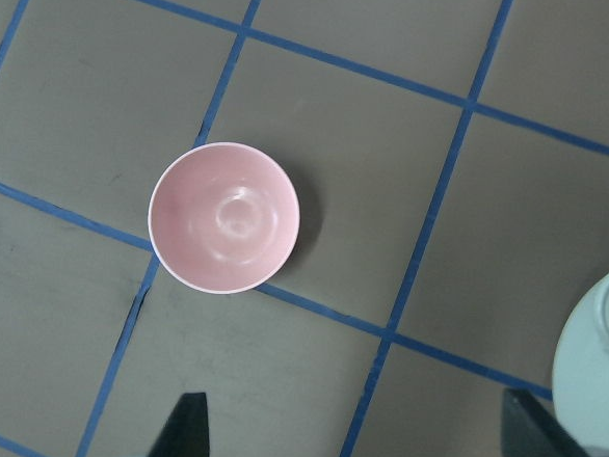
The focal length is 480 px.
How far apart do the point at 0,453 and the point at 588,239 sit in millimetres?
610

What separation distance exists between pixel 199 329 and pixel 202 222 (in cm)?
10.5

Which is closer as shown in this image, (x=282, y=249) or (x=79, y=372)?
(x=282, y=249)

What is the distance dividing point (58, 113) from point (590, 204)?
543mm

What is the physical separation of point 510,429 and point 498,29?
0.449 meters

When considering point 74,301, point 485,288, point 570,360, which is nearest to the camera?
point 570,360

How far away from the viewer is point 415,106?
47.8cm

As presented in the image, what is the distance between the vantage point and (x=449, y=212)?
46.5 cm

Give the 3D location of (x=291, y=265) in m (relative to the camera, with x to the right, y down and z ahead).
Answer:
(-0.013, 0.036, 0.473)

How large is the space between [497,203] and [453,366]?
162 mm

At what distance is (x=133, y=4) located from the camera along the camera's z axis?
0.512 metres

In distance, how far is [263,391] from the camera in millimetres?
464

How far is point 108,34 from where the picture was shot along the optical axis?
0.511 meters

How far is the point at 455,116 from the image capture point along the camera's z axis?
1.554 feet

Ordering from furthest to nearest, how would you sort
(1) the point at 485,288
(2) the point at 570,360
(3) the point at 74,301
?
(3) the point at 74,301
(1) the point at 485,288
(2) the point at 570,360

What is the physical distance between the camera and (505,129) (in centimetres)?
46.9

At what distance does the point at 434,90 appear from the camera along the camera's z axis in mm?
478

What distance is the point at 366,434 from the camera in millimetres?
452

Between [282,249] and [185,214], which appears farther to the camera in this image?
[185,214]

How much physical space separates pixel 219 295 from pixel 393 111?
9.90 inches

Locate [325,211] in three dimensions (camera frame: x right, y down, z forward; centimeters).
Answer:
(2.1, -1.7, 47.5)

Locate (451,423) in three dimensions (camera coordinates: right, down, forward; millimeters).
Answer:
(138, 182, 447)
